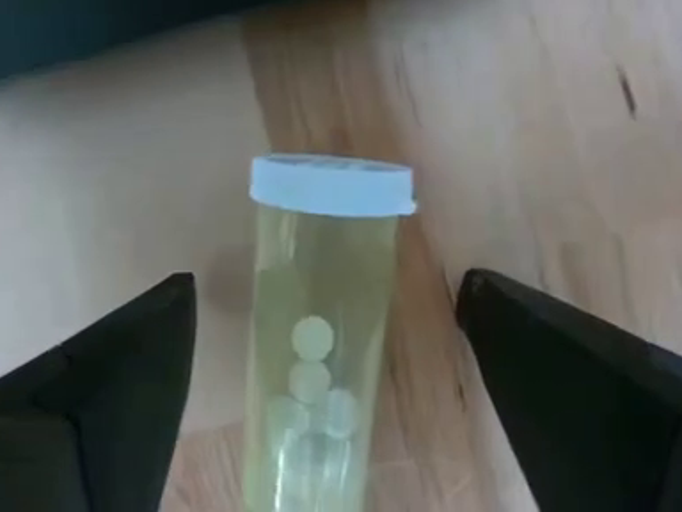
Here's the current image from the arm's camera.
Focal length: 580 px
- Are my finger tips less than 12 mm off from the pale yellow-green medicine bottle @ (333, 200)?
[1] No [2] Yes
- 1
